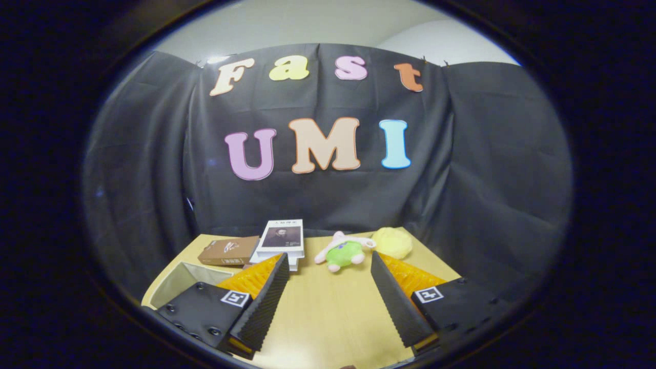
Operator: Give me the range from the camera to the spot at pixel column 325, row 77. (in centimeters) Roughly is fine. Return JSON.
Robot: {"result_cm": 83}
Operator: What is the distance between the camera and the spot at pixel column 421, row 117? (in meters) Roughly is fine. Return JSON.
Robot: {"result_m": 0.91}
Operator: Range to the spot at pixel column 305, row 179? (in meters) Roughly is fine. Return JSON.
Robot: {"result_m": 0.95}
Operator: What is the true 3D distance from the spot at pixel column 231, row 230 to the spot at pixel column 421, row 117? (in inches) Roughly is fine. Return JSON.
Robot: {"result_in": 60}
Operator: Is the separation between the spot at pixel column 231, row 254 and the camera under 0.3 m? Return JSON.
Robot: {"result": false}
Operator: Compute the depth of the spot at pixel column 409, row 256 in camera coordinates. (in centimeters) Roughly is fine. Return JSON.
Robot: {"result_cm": 64}
